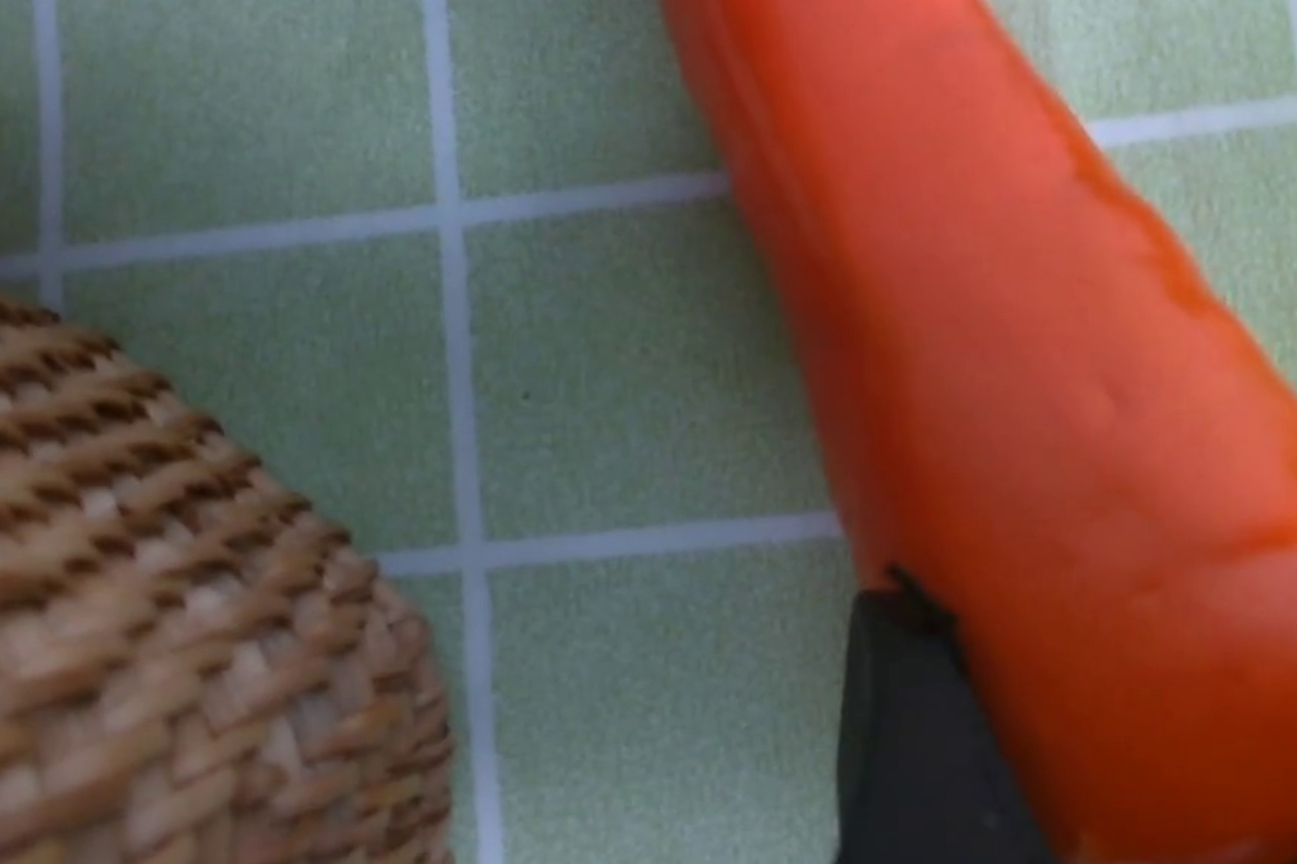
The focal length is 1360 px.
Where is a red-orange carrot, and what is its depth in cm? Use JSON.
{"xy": [1023, 366], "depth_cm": 10.0}
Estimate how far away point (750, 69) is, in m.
0.114
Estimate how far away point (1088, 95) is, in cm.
14.9
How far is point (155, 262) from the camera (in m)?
0.155
